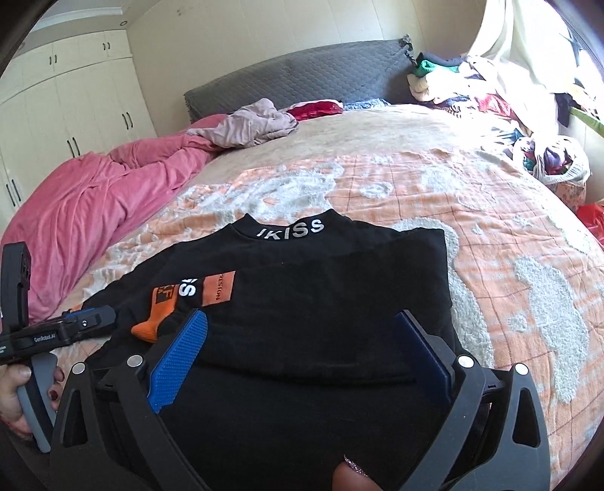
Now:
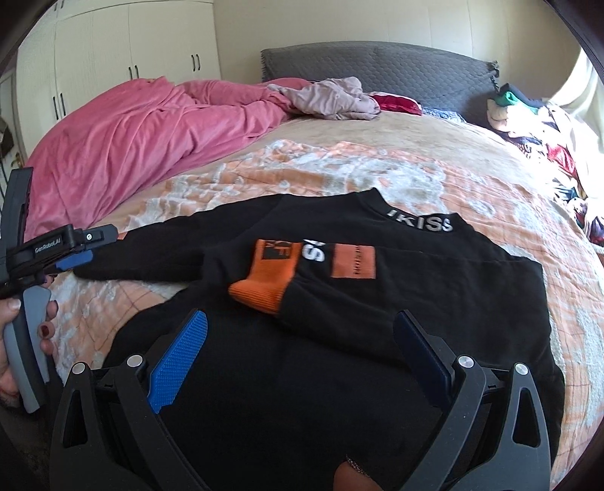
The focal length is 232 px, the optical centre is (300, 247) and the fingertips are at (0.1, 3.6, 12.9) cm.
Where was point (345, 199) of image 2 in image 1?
[222, 232]
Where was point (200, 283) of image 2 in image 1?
[117, 331]
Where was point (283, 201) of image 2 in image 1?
[176, 249]
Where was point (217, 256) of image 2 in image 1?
[129, 308]
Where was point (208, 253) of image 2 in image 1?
[124, 307]
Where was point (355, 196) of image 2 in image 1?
[230, 227]
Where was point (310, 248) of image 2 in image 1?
[184, 286]
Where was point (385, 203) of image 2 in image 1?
[257, 225]
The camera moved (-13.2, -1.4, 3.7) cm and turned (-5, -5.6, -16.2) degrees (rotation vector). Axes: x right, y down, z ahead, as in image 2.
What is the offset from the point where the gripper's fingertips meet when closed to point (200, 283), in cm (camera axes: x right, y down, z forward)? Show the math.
Match in image 1: (117, 331)
Lens distortion: too large to triangulate
Depth by eye ~ 20.2 cm
Right of the camera ~ -9.4 cm
Down from the camera ~ 3.3 cm
Offset = (right, down, depth) - fingertips = (-9.4, 3.3, 20.2) - (0.1, 3.6, 12.9) = (-9.5, -0.3, 7.3) cm
Would the fingertips close on that exact spot? no
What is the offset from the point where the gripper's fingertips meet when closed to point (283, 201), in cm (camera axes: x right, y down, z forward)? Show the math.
Match in image 1: (176, 249)
Lens distortion: too large to triangulate
Depth by eye ~ 31.2 cm
Right of the camera ~ -2.3 cm
Down from the camera ~ -6.4 cm
Offset = (right, down, depth) - fingertips = (-2.3, -6.4, 31.2) - (0.1, 3.6, 12.9) = (-2.4, -10.0, 18.3) cm
Would the fingertips close on that exact spot? no
